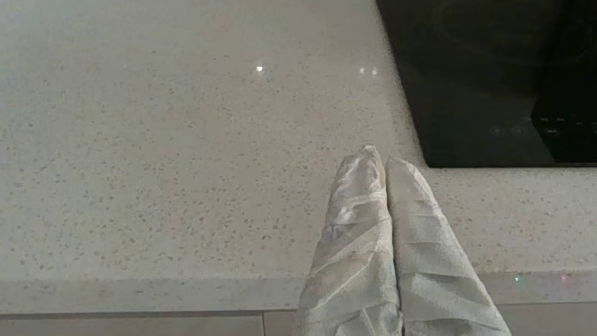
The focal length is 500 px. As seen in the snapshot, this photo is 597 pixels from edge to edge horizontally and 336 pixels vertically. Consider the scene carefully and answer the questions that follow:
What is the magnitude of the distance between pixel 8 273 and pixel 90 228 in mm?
56

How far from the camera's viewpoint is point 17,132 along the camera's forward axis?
437 mm

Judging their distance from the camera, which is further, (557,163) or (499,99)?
(499,99)

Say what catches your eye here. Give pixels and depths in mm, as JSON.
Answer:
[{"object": "flat black cooktop panel", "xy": [561, 66], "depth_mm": 521}]

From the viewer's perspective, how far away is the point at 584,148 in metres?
0.41

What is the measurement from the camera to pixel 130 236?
34.8cm

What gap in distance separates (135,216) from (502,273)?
0.853 ft

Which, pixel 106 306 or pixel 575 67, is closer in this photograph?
pixel 106 306

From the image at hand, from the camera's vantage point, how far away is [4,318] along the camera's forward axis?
0.33 m

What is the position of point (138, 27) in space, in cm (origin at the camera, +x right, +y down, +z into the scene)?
(-18.1, -16.0, 58.4)

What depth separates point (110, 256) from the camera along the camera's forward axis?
33.4cm

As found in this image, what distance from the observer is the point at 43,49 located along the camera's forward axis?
545 millimetres

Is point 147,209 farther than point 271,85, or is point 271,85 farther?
point 271,85

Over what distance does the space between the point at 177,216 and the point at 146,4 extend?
37.1 cm

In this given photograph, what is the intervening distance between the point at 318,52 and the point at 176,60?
0.491 ft

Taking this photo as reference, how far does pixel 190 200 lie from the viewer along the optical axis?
37.2cm

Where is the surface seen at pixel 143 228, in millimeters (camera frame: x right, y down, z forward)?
(-108, 43, 352)

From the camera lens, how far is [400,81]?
503 millimetres
